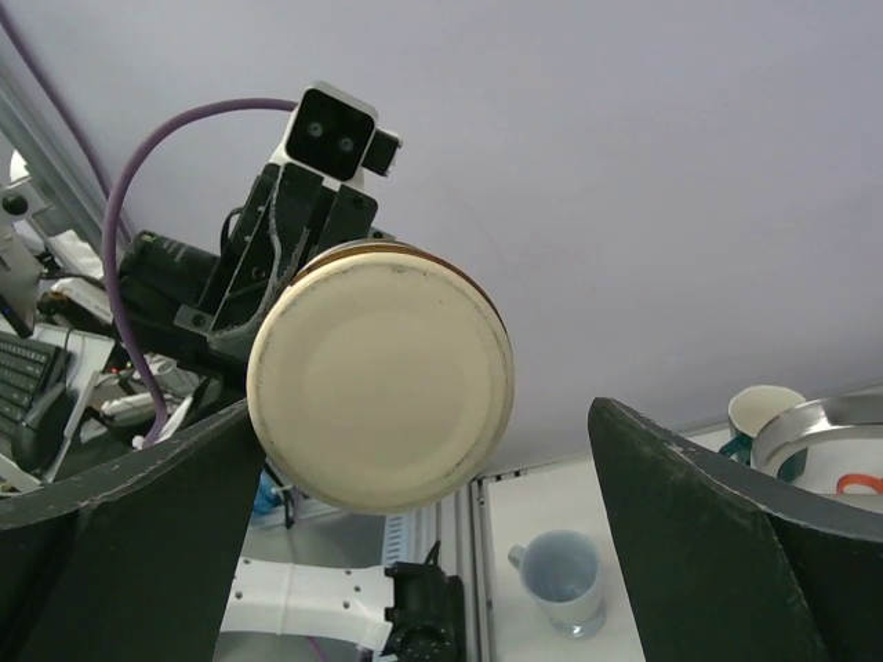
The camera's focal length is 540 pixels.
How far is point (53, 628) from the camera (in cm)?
6.7
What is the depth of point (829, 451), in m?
0.66
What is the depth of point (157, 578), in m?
0.09
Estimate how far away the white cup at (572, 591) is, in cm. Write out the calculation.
Real size ~ 12.1 cm
Endpoints: (542, 534), (594, 633)
Size in the image = sqrt((594 - 542)**2 + (633 - 534)**2) = 112 px
Distance = focal length * real size / size in the image = 540 * 12.1 / 112 = 58.3 cm
